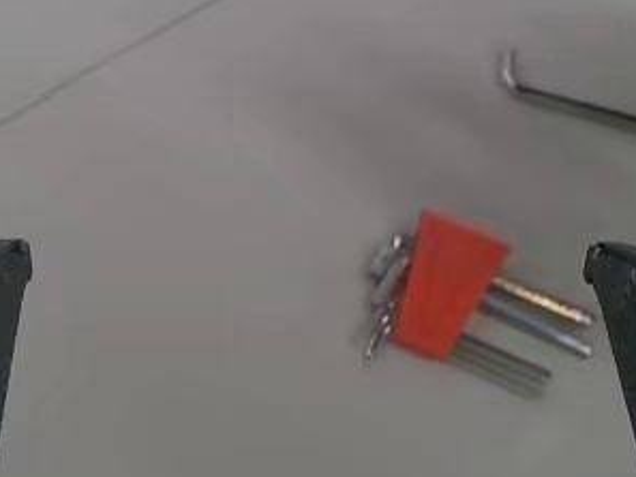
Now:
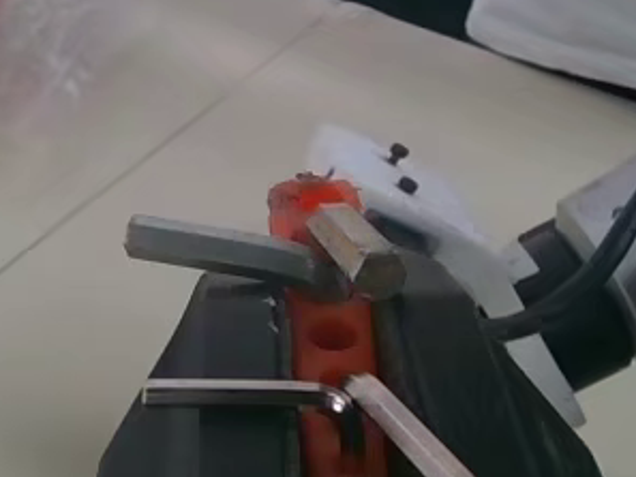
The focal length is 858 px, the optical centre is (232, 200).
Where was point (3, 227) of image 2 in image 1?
out of view
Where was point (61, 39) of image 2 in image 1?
out of view
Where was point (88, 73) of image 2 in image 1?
out of view
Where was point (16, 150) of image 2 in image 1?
out of view
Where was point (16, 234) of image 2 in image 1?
out of view
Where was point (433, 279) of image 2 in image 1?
on the gripper
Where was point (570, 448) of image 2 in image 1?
on the gripper
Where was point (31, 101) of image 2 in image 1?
out of view
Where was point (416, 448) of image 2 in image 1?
on the gripper
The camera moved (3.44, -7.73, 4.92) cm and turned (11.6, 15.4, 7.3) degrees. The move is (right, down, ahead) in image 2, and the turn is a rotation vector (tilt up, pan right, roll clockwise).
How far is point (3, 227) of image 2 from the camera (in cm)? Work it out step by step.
Match in image 1: out of view, so can't triangulate
Depth by eye ≈ 39.8 cm
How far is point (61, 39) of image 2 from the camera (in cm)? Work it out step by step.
Match in image 1: out of view, so can't triangulate
Depth by eye ≈ 54.4 cm
